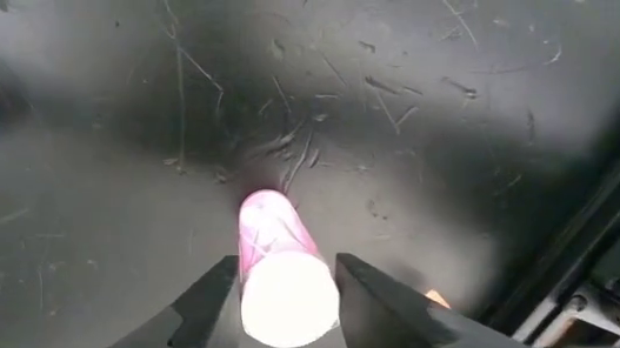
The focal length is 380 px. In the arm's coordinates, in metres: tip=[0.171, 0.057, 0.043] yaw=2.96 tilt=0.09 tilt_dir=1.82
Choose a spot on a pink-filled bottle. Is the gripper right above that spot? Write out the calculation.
Pink-filled bottle: pixel (291, 295)
Where the gripper would land: (296, 272)
Gap right in the picture ≈ -0.004 m
Gap up in the picture ≈ 0.005 m (measured parallel to the ground, though from here the point appears below the landing spot)
Picture right, in the arm's axes = (cos(yaw), sin(yaw)) = (cos(2.96), sin(2.96)) = (-0.984, 0.181)
Picture up, in the arm's axes = (-sin(yaw), cos(yaw)) = (-0.181, -0.984)
Move = gap right * picture right + gap up * picture up = -0.004 * (-0.984, 0.181) + 0.005 * (-0.181, -0.984) = (0.003, -0.006) m
New position = tip + move = (0.171, 0.057) + (0.003, -0.006) = (0.174, 0.051) m
Distance to move = sqrt(0.003^2 + (-0.006)^2) = 0.007 m
Lined up (within 0.02 m)? 0.007 < 0.02, so yes
